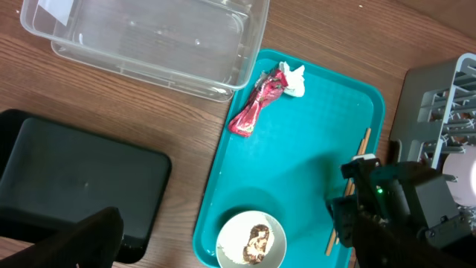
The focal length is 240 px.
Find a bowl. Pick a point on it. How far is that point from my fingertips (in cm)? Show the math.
Where the fingertips would meet: pixel (236, 220), depth ≈ 9.5 cm
Bowl: pixel (233, 235), depth ≈ 42.9 cm
Ahead = object depth - fingertip depth = 42.9 - 9.5 = 33.4 cm
Right of the fingertips ≈ -0.7 cm
Down from the fingertips ≈ 14.5 cm
Total distance = √(ahead² + right² + down²) = √(33.4² + (-0.7)² + 14.5²) = 36.4 cm
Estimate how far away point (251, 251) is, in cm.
42.3
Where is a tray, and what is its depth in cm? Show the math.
Location: (277, 177)
Edges: (217, 152), (344, 184)
Apparent span = √((344 - 217)² + (184 - 152)²) = 131 px
Physical span ≈ 26.3 cm
Distance = focal length × physical span / apparent span = 240 × 26.3 / 131 = 48.2 cm
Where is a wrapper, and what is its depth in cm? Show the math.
Location: (271, 85)
Edges: (235, 133), (281, 71)
Apparent span = √((281 - 235)² + (133 - 71)²) = 77 px
Physical span ≈ 13.3 cm
Distance = focal length × physical span / apparent span = 240 × 13.3 / 77 = 41.5 cm
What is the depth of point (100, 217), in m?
0.082
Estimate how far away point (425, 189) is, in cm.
24.3
